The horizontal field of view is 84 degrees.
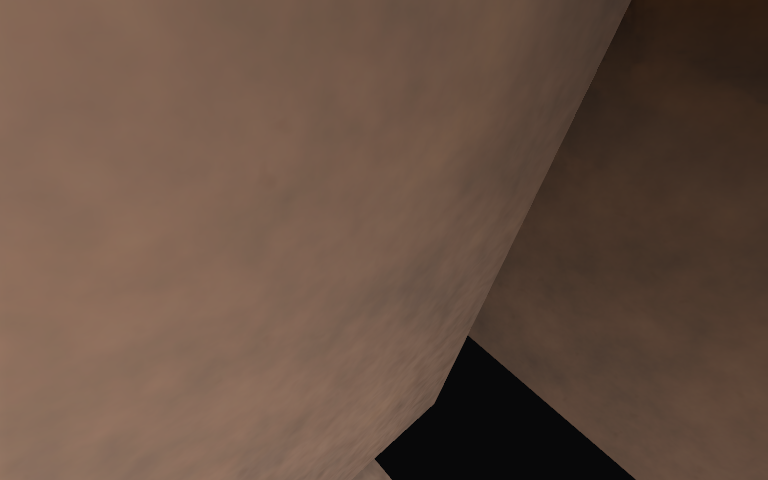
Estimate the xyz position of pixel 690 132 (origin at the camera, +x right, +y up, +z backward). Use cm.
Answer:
(71.6, 25.1, -99.4)

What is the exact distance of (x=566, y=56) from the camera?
0.647m

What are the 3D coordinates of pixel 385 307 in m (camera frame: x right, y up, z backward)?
(0.003, -0.113, -0.715)

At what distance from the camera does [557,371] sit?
1.530 m

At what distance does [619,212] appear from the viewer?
1.175 m

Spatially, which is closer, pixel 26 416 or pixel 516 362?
pixel 26 416

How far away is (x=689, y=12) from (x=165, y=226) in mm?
1126

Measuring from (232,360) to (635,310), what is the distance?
118.2 centimetres

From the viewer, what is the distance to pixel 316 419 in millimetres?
791

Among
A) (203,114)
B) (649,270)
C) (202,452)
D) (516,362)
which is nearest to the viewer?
(203,114)

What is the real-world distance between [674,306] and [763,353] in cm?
20.7

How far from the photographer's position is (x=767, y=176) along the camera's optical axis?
0.924 meters

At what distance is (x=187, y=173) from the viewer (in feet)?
1.024

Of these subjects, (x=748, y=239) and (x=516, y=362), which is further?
(x=516, y=362)

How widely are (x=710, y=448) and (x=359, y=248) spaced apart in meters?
1.331

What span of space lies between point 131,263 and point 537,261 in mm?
1309

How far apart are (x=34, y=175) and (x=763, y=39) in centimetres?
119.5

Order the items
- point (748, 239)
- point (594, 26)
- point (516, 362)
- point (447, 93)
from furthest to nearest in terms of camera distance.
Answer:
point (516, 362) > point (748, 239) > point (594, 26) > point (447, 93)

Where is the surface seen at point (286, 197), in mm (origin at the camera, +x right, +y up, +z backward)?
(-91, 40, -399)

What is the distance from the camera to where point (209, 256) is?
374 millimetres

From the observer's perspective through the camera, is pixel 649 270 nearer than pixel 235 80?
No

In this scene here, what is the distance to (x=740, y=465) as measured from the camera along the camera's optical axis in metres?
1.186

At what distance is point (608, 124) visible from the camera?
1115mm
